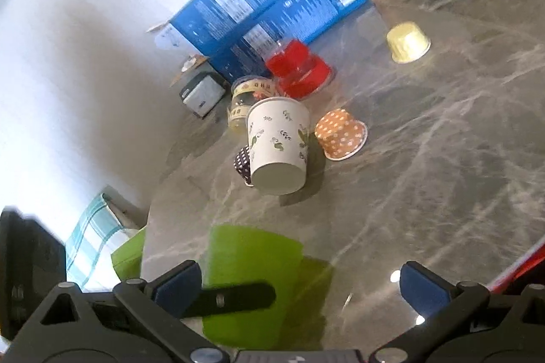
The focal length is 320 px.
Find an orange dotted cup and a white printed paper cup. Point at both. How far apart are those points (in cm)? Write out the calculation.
Orange dotted cup: at (341, 133), depth: about 28.1 cm
White printed paper cup: at (277, 122), depth: about 29.9 cm
Difference across the image: about 6.1 cm
Depth difference = 29.9 - 28.1 = 1.8 cm
Total distance = sqrt(difference across the image^2 + depth difference^2) = sqrt(6.1^2 + 1.8^2) = 6.4 cm
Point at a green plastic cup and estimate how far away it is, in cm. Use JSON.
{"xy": [242, 254], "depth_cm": 20.7}
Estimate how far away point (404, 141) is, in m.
0.258
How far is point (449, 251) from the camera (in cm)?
18.2
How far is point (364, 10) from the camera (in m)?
0.475
